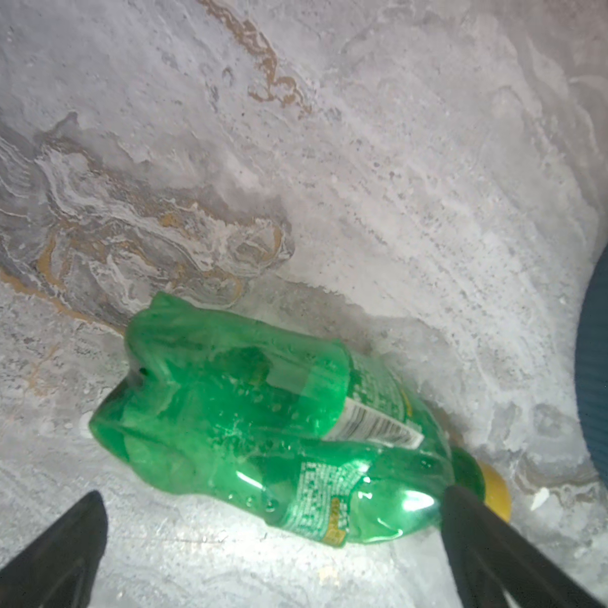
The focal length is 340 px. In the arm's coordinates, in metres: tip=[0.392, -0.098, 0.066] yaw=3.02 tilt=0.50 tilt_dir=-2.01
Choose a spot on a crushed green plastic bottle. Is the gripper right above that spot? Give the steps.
Crushed green plastic bottle: pixel (259, 421)
Where the gripper would land: (262, 484)
Error right in the image ≈ -0.003 m
Error up in the image ≈ 0.022 m
Image right, in the arm's axes = (cos(yaw), sin(yaw)) = (cos(3.02), sin(3.02)) = (-0.993, 0.121)
Image up, in the arm's axes = (-sin(yaw), cos(yaw)) = (-0.121, -0.993)
Move = error right * image right + error up * image up = -0.003 * (-0.993, 0.121) + 0.022 * (-0.121, -0.993) = (0.000, -0.022) m
Target = tip + move = (0.392, -0.098) + (0.000, -0.022) = (0.392, -0.120) m
Distance to move = sqrt(0.000^2 + (-0.022)^2) = 0.022 m
Lined up (within 0.02 m)? 0.022 >= 0.02, so no
